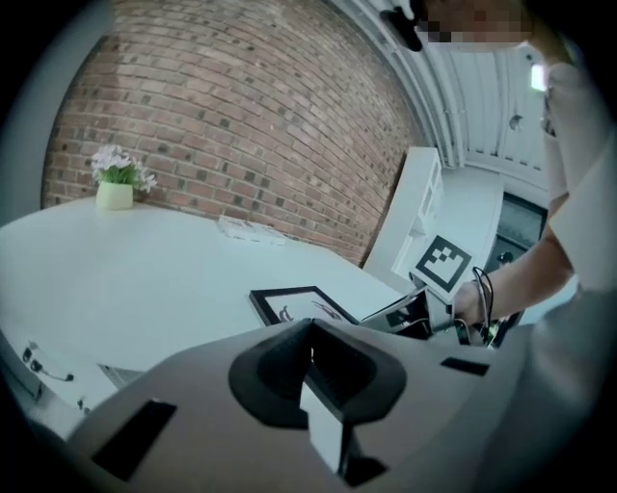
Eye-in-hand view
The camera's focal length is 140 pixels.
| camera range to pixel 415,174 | 1010 mm |
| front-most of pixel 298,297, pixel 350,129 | Pixel 298,297 |
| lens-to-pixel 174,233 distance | 286 mm |
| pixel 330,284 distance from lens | 391 mm |
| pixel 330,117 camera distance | 646 mm |
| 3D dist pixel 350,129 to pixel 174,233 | 1025 mm |
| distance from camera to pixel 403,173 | 1092 mm |
